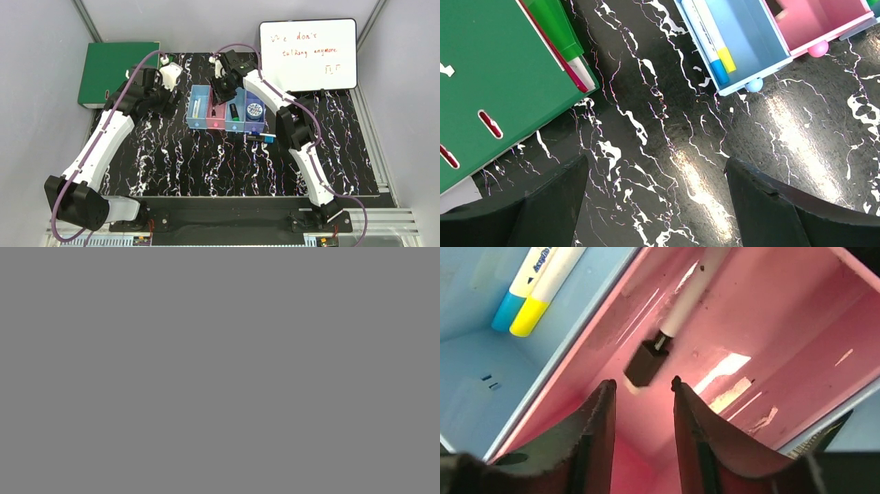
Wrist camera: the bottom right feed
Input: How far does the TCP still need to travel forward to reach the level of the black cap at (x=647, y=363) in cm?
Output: 3.2
